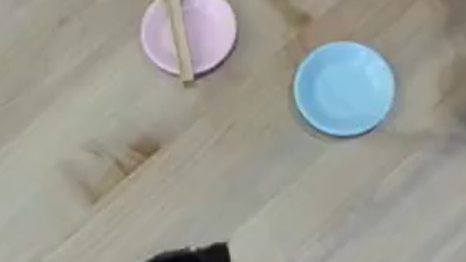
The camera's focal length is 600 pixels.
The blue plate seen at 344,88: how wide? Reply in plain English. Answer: Roughly 78 mm.
